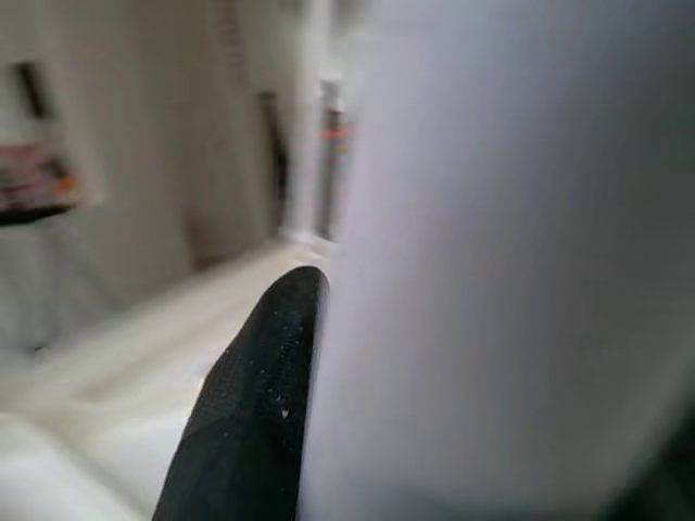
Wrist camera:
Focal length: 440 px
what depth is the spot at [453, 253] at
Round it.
The depth at the spot at [453, 253] is 6 cm.

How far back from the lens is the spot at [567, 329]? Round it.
In camera coordinates, the spot at [567, 329] has a depth of 6 cm.

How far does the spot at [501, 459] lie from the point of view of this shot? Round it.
Along the camera's viewing axis, the spot at [501, 459] is 7 cm out.

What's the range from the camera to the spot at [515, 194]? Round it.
The photo places the spot at [515, 194] at a depth of 6 cm.

